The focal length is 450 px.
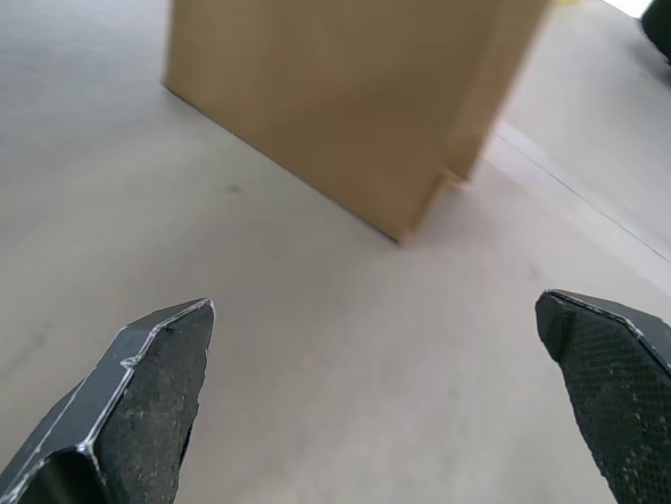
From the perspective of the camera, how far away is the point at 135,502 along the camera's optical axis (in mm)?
64

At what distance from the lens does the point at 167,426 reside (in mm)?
75

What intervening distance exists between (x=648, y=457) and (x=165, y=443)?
7.6cm

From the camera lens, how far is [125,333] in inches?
2.91

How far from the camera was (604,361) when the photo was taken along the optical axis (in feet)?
0.259

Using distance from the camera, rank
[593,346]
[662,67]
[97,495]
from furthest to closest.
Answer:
1. [662,67]
2. [593,346]
3. [97,495]

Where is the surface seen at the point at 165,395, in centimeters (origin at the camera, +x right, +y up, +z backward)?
(-2.9, -2.4, -7.5)

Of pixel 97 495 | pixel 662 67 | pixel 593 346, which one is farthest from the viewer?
pixel 662 67

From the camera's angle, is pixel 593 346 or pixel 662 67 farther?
pixel 662 67

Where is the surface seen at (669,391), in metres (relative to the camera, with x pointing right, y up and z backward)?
(0.048, -0.020, -0.063)

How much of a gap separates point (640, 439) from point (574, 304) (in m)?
0.028

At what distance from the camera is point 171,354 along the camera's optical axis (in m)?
0.078

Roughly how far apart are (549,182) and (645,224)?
0.073 meters

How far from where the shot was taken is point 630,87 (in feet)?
1.486

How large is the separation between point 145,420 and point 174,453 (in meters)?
0.013

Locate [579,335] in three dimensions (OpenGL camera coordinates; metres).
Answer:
(0.048, -0.016, -0.087)

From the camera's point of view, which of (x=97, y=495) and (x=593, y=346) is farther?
(x=593, y=346)

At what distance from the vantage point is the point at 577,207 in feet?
1.023

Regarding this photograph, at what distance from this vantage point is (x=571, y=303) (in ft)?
0.299

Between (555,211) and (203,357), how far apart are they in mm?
281

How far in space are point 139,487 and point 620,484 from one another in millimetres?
78

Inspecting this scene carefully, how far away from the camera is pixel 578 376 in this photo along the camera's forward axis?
0.290 ft
